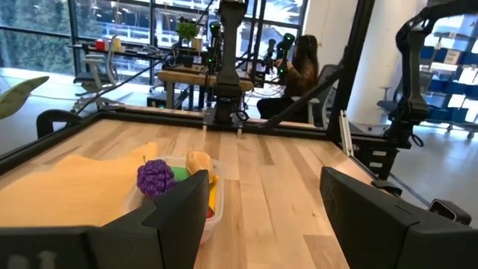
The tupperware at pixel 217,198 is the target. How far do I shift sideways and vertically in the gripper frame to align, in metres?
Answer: Left by 0.045 m and down by 0.143 m.
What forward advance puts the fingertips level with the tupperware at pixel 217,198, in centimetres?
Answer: 19.7 cm.
